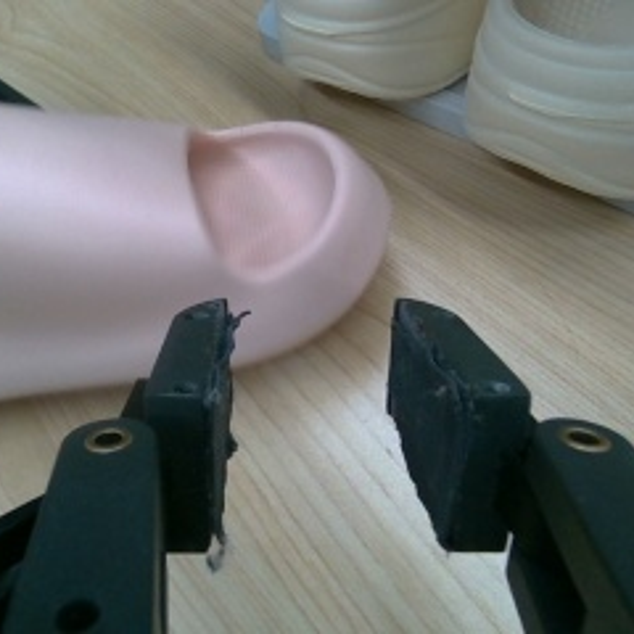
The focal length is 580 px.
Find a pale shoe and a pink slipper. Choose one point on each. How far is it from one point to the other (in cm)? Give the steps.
Pale shoe: at (627, 88), depth ≈ 15.3 cm
Pink slipper: at (96, 220), depth ≈ 16.9 cm
Difference across the image ≈ 15.1 cm
Depth difference = 16.9 − 15.3 = 1.6 cm
Distance = √(difference across the image² + depth difference²) = √(15.1² + 1.6²) = 15.2 cm
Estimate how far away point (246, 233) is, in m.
0.190
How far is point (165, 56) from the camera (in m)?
0.317
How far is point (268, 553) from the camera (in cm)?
16.9
